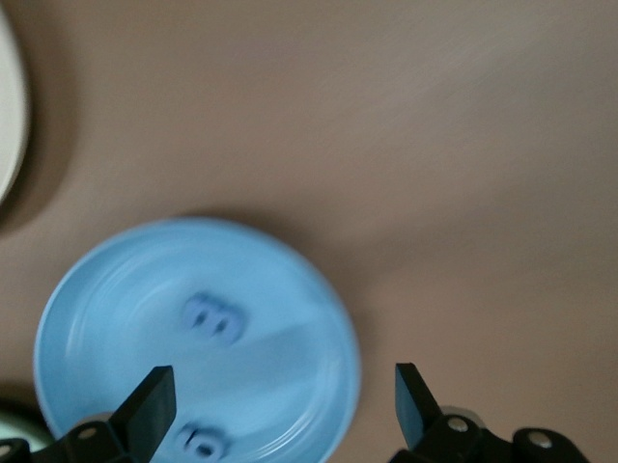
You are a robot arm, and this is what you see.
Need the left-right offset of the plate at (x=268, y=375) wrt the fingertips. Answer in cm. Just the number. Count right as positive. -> -1.5
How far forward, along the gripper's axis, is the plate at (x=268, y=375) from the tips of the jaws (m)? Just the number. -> 0.061
